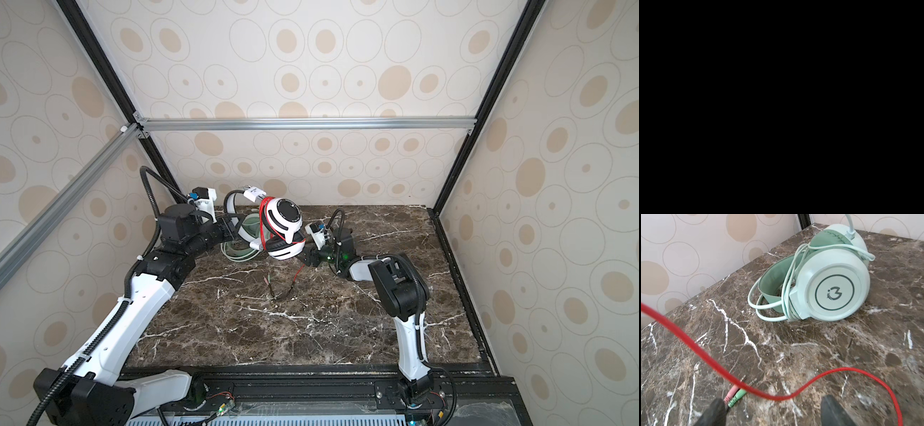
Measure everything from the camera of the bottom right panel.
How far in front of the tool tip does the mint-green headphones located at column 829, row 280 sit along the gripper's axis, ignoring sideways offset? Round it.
6 inches.
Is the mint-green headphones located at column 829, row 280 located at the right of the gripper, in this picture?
Yes.
